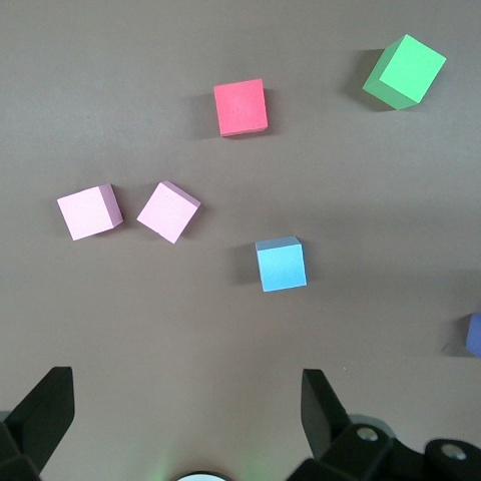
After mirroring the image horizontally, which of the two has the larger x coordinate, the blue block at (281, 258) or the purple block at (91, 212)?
the purple block
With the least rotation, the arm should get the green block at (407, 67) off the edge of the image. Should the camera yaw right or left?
left
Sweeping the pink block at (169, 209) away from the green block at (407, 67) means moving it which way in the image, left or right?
left
